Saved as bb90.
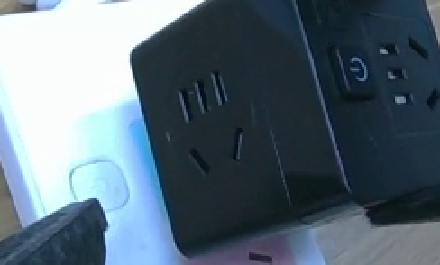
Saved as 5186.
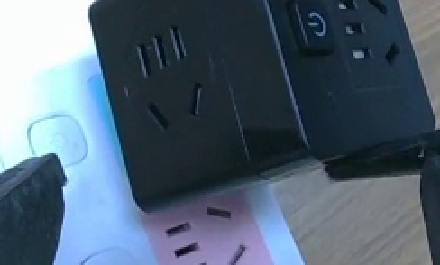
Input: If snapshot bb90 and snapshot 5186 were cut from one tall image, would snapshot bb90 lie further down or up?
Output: Up.
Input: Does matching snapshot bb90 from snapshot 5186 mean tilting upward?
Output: Yes.
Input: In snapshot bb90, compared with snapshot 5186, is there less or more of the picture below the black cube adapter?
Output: Less.
